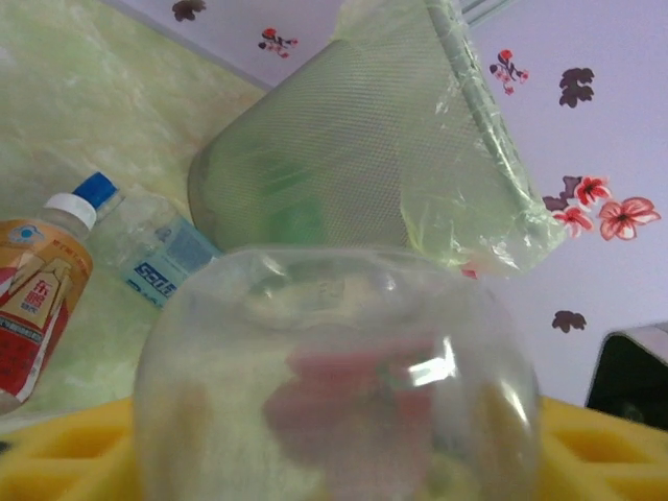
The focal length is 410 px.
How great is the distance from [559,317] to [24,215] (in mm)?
625

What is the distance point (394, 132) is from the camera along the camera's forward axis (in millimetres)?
291

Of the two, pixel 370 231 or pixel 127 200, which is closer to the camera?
pixel 127 200

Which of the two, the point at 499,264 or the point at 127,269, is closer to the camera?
the point at 127,269

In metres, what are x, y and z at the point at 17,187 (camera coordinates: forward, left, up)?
(0.280, 0.219, 0.043)

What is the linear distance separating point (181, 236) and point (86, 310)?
3.28 inches

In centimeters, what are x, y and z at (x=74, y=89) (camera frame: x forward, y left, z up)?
(34.8, 22.2, 13.8)

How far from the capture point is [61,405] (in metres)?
0.255

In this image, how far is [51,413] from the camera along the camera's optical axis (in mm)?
250

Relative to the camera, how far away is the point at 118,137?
1.207ft

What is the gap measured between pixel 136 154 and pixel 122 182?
0.121 ft

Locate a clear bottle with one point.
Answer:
(334, 386)

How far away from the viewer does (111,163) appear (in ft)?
1.153

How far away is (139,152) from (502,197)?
0.320 meters

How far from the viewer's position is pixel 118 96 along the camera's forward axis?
0.385 meters

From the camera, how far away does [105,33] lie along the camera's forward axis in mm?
400

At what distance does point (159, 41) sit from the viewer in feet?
1.529

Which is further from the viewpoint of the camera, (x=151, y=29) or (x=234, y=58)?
(x=234, y=58)
